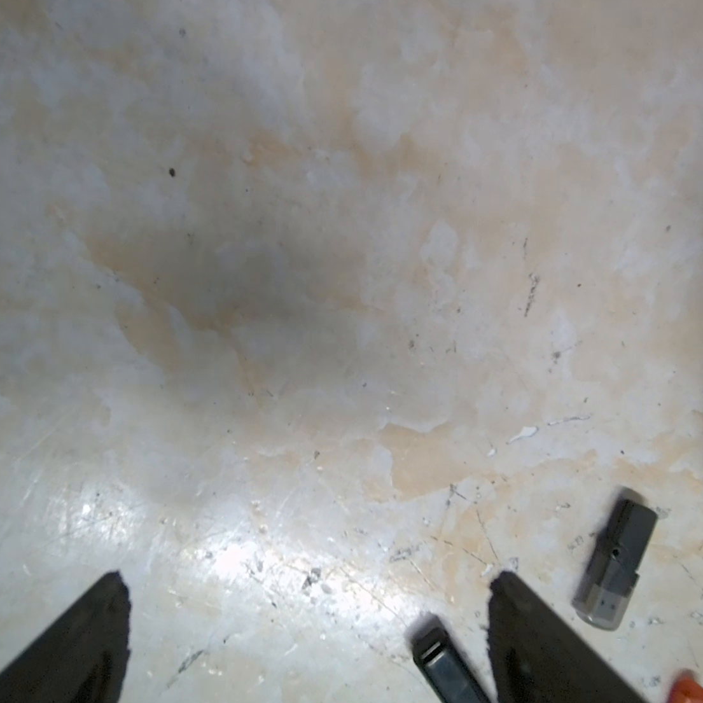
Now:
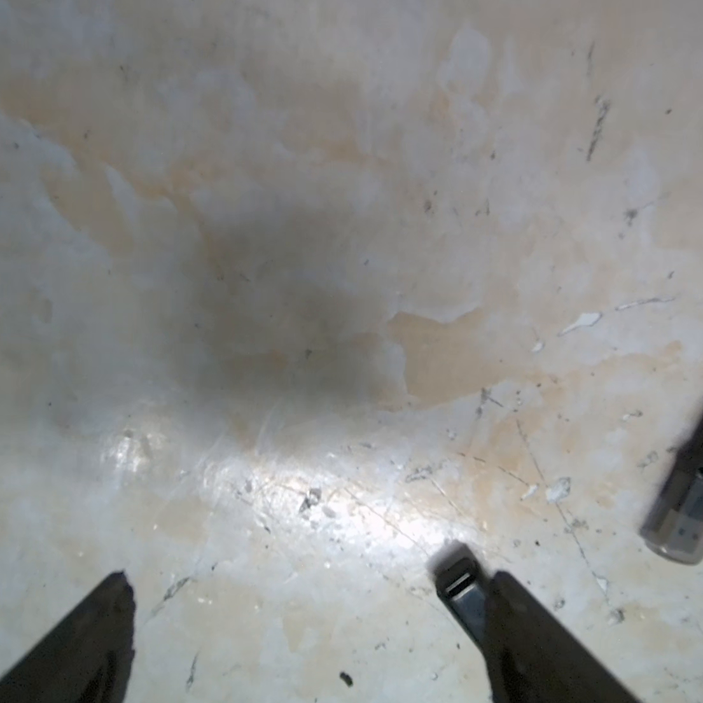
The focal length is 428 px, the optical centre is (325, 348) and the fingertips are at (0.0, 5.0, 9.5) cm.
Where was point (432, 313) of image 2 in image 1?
[413, 425]
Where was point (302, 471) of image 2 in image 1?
[306, 552]
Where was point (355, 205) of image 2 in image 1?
[358, 342]
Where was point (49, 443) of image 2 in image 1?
[93, 529]
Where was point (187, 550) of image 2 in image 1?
[203, 625]
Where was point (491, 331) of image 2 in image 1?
[457, 440]
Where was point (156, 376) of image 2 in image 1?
[192, 472]
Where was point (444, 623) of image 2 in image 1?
[418, 687]
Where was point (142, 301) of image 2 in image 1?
[185, 410]
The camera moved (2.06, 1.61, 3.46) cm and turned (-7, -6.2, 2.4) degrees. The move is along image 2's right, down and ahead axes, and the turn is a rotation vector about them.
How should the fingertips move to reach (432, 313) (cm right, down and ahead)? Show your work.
In image 1: (413, 425)
Lens distortion: small, but non-square pixels can throw off triangulation
Depth by eye ≈ 13.3 cm
Right of the camera = (x - centre x) × depth / focal length = (432 - 325) × 13.3 / 428 = 3.3 cm
Down from the camera = (y - centre y) × depth / focal length = (313 - 348) × 13.3 / 428 = -1.1 cm
From the fingertips = (right, down, depth) - fingertips = (3.3, -1.1, 13.3) - (0.0, 5.0, 9.5) = (3.3, -6.1, 3.8) cm
Between the fingers? no
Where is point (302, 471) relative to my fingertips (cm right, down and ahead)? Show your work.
In image 1: (306, 552)
Lens distortion: small
Without the rotation = (306, 552) rotated by (7, 6.2, -2.4) degrees = (359, 491)
Disparity in x = 359 - 302 = 57 px
Pixels from centre = 359 - 325 = 34 px
Depth = (focal length × move right - pixels from centre × move ahead) / disparity = (428 × 2.06 - 34 × 3.46) / 57 = (881.68 - 117.64) / 57 = 764.04 / 57 = 13.4 cm
Right of the camera ≈ -0.7 cm
Down from the camera ≈ 3.6 cm
From the fingertips = (right, down, depth) - fingertips = (-0.7, 3.6, 13.4) - (0.0, 5.0, 9.5) = (-0.7, -1.4, 3.9) cm
Between the fingers? no
